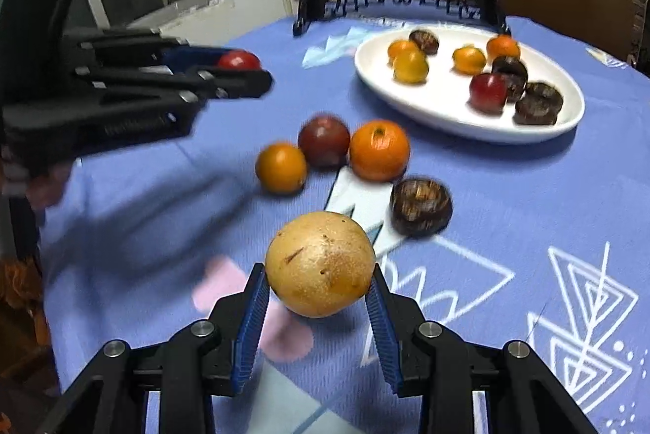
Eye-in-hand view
Determine whether the tan round fruit at <320, 263> is narrower than 8 centimetres.
Answer: yes
Which has the larger depth value, the red cherry tomato at <240, 60> or the white plate at <443, 93>?
Answer: Looks like the white plate.
